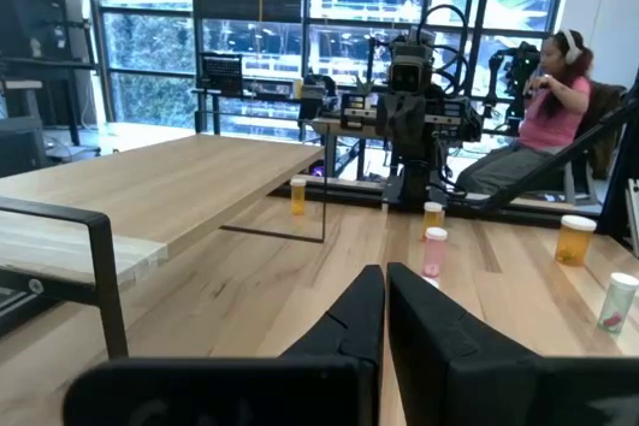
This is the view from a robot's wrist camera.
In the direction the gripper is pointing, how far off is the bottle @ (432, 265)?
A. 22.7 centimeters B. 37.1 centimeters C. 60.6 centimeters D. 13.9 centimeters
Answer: B
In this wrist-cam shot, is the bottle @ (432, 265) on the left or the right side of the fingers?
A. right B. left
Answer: A
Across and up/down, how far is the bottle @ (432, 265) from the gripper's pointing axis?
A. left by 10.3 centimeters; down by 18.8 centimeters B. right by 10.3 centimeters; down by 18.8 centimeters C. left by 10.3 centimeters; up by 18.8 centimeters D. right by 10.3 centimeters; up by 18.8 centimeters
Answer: B
